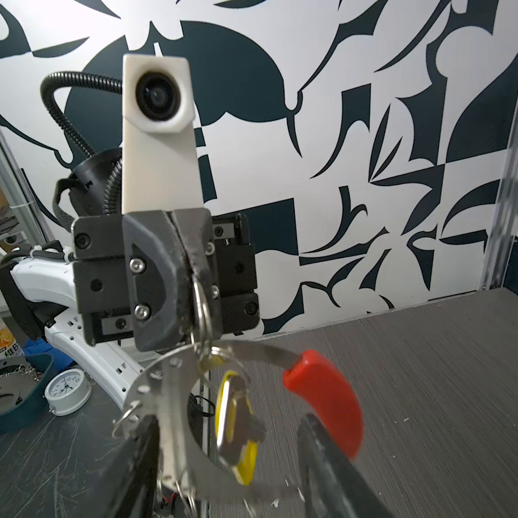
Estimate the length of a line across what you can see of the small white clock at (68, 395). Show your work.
Actual size ≈ 8.7 cm
Edge pixels: (59, 374), (75, 410)
Size in pixels = sqrt((75 - 59)^2 + (410 - 374)^2) = 39 px
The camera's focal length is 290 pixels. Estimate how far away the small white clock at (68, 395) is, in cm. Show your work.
Depth = focal length * actual size / size in pixels = 290 * 8.7 / 39 = 64.7 cm
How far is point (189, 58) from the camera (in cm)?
51.9
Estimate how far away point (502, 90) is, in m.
0.571
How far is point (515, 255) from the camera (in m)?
0.677
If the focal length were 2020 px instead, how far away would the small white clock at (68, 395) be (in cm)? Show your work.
Depth = focal length * actual size / size in pixels = 2020 * 8.7 / 39 = 450.6 cm
